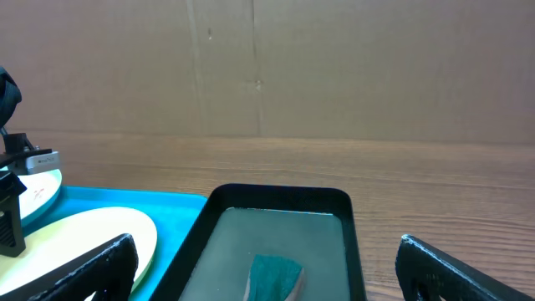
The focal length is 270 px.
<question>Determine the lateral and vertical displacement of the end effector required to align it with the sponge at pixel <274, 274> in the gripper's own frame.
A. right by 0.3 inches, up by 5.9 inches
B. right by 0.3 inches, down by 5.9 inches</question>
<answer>B</answer>
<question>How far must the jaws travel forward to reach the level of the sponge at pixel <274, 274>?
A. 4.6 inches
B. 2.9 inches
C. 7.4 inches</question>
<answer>A</answer>
